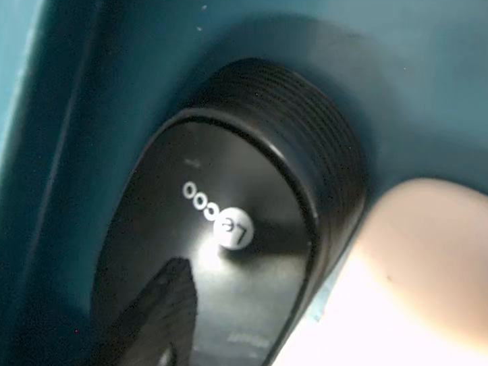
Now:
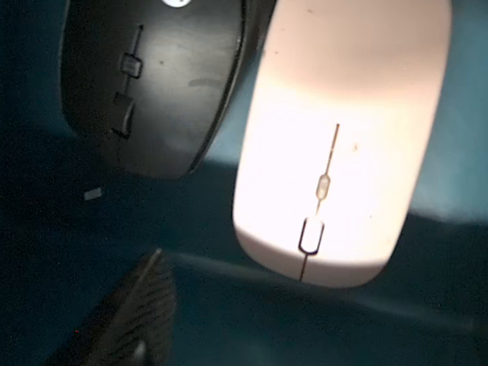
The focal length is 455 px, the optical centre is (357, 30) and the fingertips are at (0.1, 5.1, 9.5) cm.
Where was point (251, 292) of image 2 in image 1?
out of view
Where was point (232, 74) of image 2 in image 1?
[281, 337]
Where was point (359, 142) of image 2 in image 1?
out of view
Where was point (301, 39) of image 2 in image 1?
[373, 312]
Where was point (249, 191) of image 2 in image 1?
out of view
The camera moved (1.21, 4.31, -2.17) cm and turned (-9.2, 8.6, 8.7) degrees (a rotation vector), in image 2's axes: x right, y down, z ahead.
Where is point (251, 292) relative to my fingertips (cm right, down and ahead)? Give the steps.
In image 1: out of view, so can't triangulate
Depth by eye ≈ 17.3 cm
Right of the camera ≈ -4.0 cm
Down from the camera ≈ 9.3 cm
Offset = (right, down, depth) - fingertips = (-4.0, 9.3, 17.3) - (0.1, 5.1, 9.5) = (-4.1, 4.2, 7.8) cm
Between the fingers? no
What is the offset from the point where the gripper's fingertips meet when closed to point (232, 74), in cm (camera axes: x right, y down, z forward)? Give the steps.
In image 1: (281, 337)
Lens distortion: small
Without the rotation = (281, 337) rotated by (9.2, -8.6, -8.7) degrees = (259, 259)
Parallax in y = 259 - 74 = 185 px
Pixels from centre = 259 - 30 = 229 px
Depth = (focal length × move down - pixels from centre × move ahead) / parallax = (455 × 4.31 - 229 × (-2.17)) / 185 = (1961.05 - (-496.93)) / 185 = 2457.98 / 185 = 13.3 cm
Right of the camera = (x - centre x) × depth / focal length = (232 - 357) × 13.3 / 455 = -3.7 cm
Down from the camera = (y - centre y) × depth / focal length = (74 - 30) × 13.3 / 455 = 1.3 cm
Offset = (right, down, depth) - fingertips = (-3.7, 1.3, 13.3) - (0.1, 5.1, 9.5) = (-3.8, -3.8, 3.8) cm
Between the fingers? no
